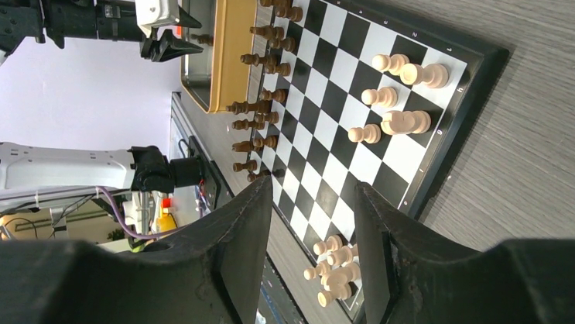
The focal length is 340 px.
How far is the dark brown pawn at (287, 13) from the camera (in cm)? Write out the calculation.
Real span ≈ 2.9 cm
Edge pixels: (274, 13), (302, 14)
Span in pixels = √((302 − 274)² + (14 − 13)²) = 28 px
Depth = focal length × real span ÷ span in pixels = 340 × 2.9 ÷ 28 = 35.2 cm
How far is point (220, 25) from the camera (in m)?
0.459
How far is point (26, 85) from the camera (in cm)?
74.6
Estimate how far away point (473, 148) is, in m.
0.230
